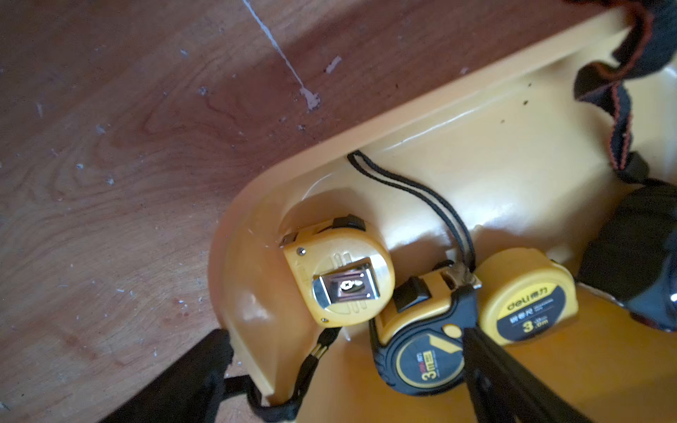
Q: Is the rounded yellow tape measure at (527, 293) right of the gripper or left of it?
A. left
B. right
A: B. right
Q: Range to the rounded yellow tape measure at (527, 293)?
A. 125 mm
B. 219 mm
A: A. 125 mm
